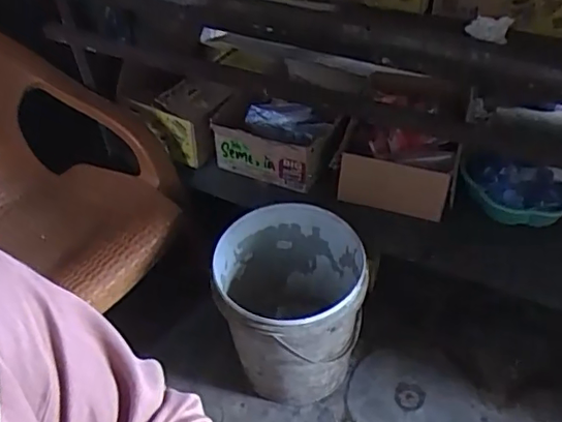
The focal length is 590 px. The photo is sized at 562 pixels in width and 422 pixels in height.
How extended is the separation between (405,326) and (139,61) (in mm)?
866

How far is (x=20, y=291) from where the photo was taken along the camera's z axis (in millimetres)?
284

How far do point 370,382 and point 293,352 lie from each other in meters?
0.308

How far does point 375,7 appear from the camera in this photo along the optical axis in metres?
1.063

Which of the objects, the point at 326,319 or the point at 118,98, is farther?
the point at 118,98

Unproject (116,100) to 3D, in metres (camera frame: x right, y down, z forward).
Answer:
(-0.391, -0.261, 1.400)

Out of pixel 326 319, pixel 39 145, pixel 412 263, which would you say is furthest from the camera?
pixel 39 145

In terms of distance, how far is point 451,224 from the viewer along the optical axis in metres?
1.291

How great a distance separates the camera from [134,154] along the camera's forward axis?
1.396 m

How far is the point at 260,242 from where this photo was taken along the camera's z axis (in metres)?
1.307

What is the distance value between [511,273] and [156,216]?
0.781m

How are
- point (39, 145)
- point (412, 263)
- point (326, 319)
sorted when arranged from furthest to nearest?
point (39, 145), point (412, 263), point (326, 319)

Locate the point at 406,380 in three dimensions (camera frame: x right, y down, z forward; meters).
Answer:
(0.285, 0.384, 1.340)

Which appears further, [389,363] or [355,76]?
[355,76]

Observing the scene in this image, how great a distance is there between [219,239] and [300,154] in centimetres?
25.7

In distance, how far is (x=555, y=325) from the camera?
1.271 meters

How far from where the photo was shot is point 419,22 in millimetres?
1022

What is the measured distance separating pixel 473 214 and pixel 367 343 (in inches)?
16.33

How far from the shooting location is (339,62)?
1503 millimetres

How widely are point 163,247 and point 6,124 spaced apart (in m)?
0.516

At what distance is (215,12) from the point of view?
1.126 metres

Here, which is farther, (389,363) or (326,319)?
(389,363)

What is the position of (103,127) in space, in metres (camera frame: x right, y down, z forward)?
(-0.429, -0.201, 1.426)
